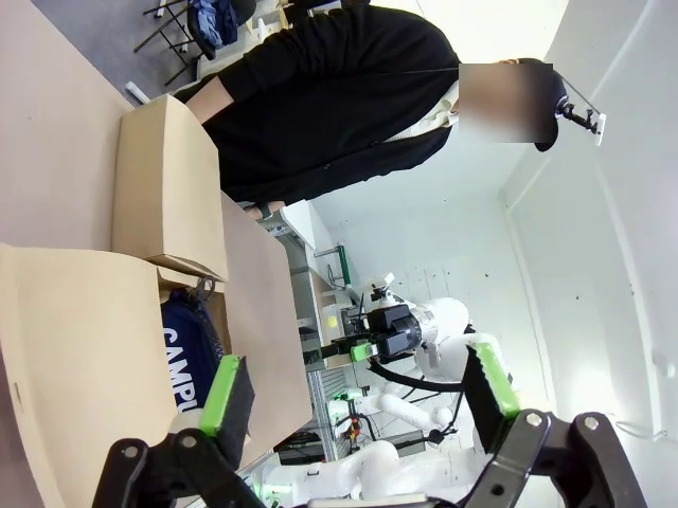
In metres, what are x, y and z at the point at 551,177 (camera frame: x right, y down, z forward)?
(1.808, -0.701, 2.876)

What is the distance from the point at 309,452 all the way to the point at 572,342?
7.379 ft

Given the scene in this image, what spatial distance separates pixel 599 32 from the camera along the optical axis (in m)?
1.77

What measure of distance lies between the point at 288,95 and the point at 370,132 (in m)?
0.19

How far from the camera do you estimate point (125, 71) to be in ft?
5.50

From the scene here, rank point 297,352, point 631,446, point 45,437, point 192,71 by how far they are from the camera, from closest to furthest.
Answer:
point 45,437 < point 297,352 < point 631,446 < point 192,71

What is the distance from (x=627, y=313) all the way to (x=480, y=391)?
267.2cm

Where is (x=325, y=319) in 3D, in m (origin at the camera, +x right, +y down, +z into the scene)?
(-0.074, 0.340, 2.178)

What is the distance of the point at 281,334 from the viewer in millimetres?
1069

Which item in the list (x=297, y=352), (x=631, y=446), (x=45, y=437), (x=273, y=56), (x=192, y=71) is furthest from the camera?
(x=192, y=71)

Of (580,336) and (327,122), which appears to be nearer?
(327,122)

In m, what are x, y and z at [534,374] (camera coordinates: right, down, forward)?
(1.842, 1.078, 3.190)

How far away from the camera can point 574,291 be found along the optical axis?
2.70 meters

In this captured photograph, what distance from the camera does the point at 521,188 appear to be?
3456 millimetres

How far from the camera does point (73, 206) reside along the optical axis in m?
0.37

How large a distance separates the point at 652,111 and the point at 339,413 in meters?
2.47

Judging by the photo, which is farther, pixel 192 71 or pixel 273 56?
pixel 192 71

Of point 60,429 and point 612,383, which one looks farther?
point 612,383

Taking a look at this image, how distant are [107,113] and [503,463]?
58.2 centimetres

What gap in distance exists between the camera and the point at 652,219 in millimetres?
1715

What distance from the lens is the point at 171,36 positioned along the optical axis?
215.0 cm

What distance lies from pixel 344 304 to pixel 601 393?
81.35 inches

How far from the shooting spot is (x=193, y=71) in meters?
2.45
